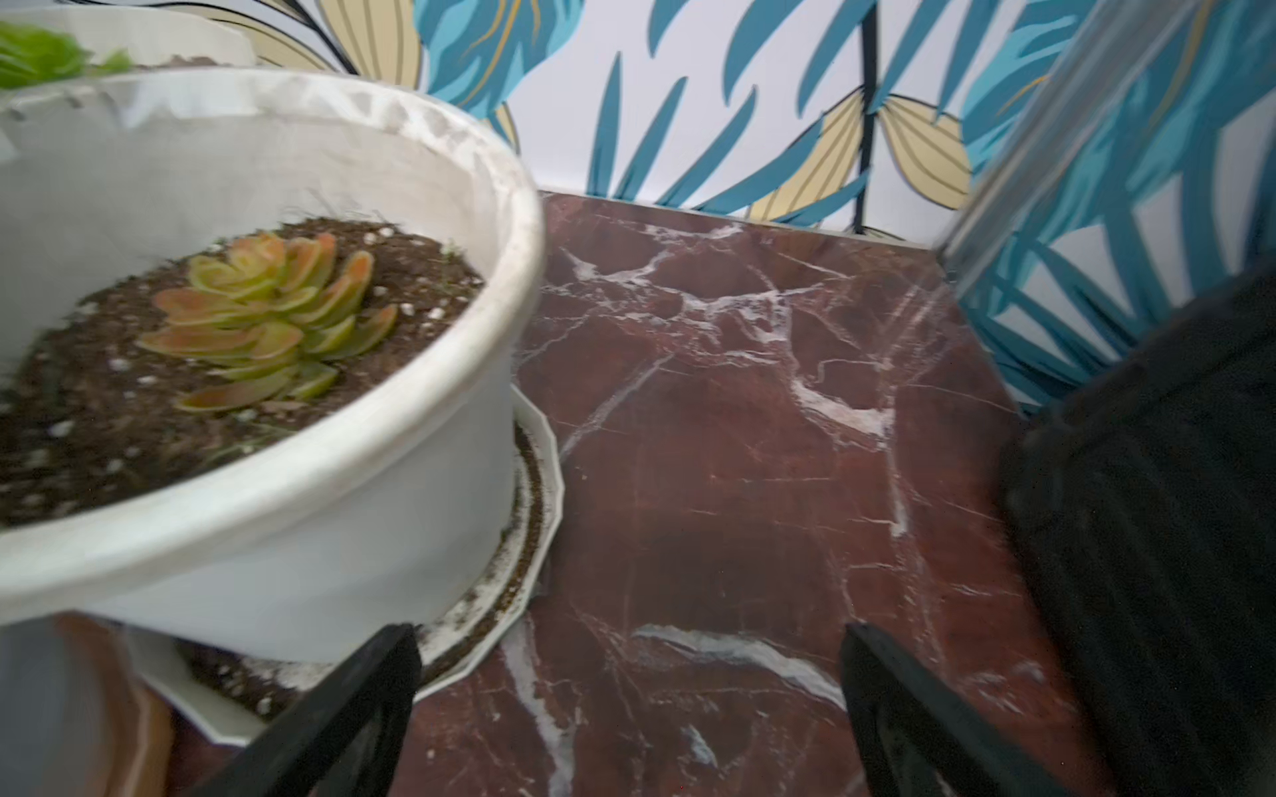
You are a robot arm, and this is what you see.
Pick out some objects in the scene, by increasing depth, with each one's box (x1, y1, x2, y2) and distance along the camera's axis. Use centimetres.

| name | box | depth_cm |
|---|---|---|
| white plastic plant pot | [0, 68, 544, 662] | 10.8 |
| green succulent plant | [137, 233, 397, 412] | 12.2 |
| white plant saucer | [124, 387, 564, 747] | 18.7 |
| white plastic plant pot | [0, 6, 257, 66] | 21.3 |

